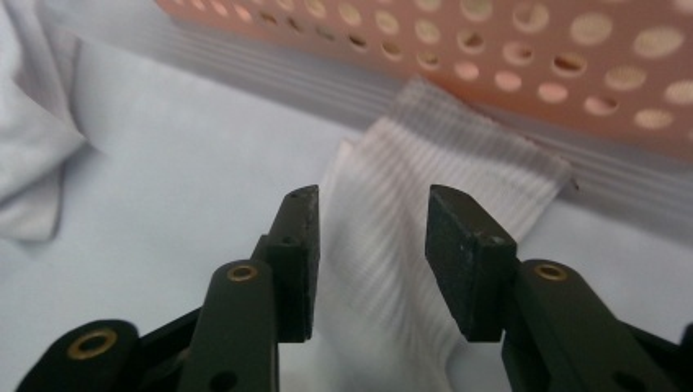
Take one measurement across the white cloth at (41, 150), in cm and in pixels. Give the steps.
Real size ≈ 11.5 cm
Endpoints: (41, 26), (41, 239)
Size in the image = 239 - 26 = 213 px
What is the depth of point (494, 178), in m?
0.141
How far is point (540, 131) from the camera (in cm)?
14.3
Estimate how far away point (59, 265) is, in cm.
17.5
